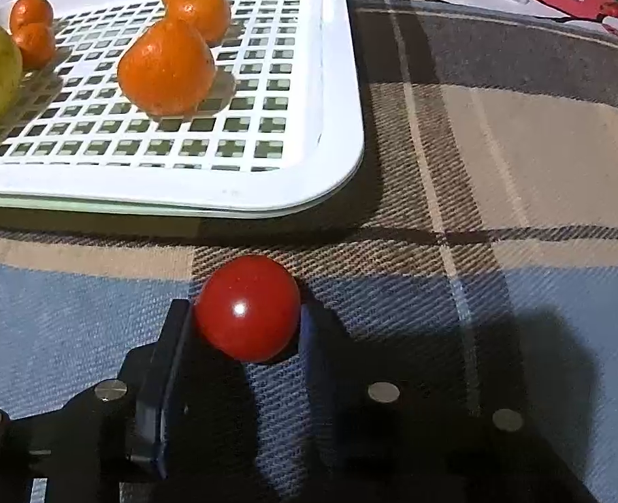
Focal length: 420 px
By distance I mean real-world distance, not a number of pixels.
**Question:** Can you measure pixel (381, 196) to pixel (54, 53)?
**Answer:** 0.226 meters.

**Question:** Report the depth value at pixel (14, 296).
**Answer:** 0.134 meters.

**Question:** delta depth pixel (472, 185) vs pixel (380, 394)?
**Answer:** 0.086 meters.

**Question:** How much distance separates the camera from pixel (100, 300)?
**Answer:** 0.136 meters.

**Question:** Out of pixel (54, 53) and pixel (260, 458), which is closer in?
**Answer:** Pixel (260, 458).

